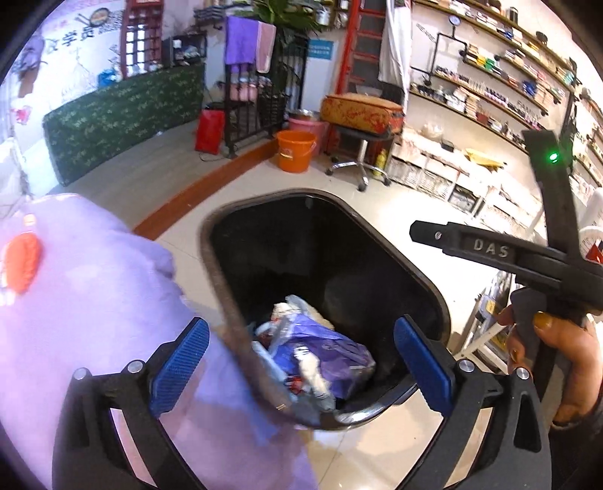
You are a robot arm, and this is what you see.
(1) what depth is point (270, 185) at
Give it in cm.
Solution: Around 148.8 centimetres.
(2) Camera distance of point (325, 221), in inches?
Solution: Around 14.2 inches.
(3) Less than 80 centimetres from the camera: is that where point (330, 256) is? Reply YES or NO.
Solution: YES.
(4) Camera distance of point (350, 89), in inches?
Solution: Around 60.4 inches.
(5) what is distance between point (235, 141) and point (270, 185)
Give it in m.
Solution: Around 0.400 metres.
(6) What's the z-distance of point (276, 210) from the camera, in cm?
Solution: Around 34.6 centimetres.
